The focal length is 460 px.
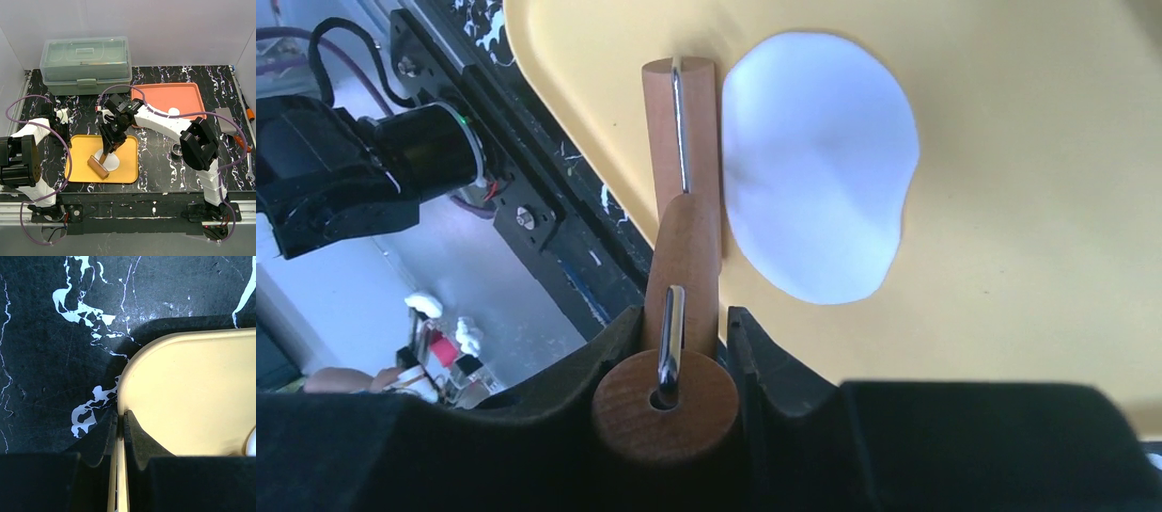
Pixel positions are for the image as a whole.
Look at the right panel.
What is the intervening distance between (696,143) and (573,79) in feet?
0.342

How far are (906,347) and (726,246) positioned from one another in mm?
101

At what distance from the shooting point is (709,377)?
0.087 m

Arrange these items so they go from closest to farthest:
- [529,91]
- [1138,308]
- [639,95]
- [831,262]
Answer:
[1138,308], [831,262], [639,95], [529,91]

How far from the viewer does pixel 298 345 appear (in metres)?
1.606

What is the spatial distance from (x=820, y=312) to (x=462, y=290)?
0.513 metres

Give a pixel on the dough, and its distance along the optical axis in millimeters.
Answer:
(817,176), 189 millimeters

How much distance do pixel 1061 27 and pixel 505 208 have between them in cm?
37.4

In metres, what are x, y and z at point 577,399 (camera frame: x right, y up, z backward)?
(-0.021, -0.023, -0.075)

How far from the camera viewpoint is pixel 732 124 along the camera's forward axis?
202 mm

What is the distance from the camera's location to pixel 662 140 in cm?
20.2

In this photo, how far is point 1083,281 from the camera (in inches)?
5.98

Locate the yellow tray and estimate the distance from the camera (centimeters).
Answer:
[1025, 213], 15.2 centimeters

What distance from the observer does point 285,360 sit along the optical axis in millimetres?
1599

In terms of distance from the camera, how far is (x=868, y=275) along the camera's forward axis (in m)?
0.200

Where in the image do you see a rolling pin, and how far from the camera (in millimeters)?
(681, 160), 201 millimeters

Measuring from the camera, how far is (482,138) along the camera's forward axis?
340 millimetres

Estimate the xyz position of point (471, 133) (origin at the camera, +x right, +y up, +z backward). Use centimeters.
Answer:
(-17.3, 9.2, -33.4)

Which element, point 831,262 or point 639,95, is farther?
point 639,95

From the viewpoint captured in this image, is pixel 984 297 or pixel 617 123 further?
pixel 617 123
